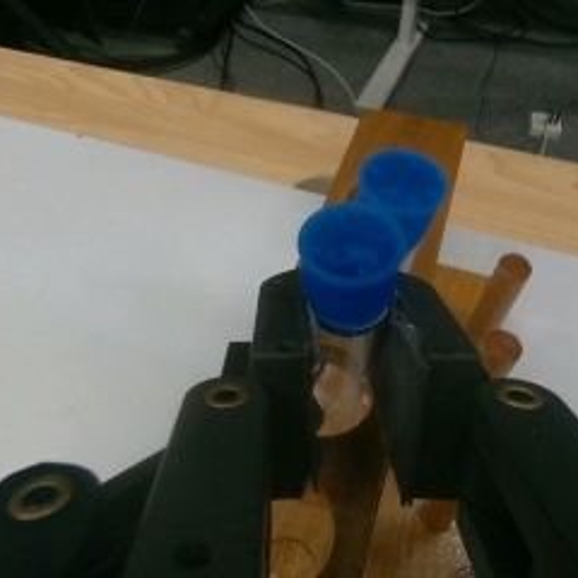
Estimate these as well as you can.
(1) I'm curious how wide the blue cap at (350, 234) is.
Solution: 1.3 centimetres
